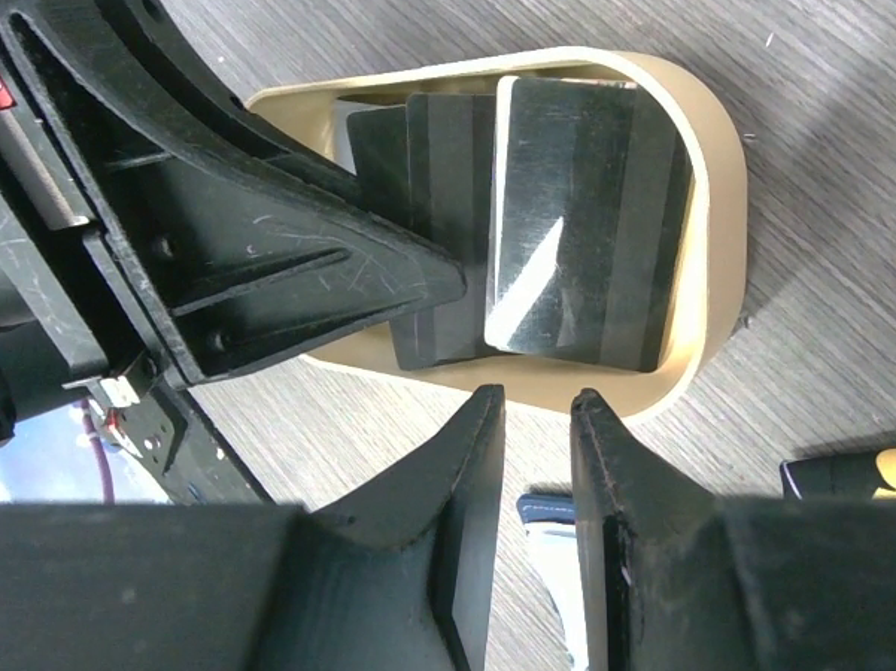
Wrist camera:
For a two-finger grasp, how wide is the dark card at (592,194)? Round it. 5 cm
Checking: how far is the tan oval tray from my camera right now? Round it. 21 cm
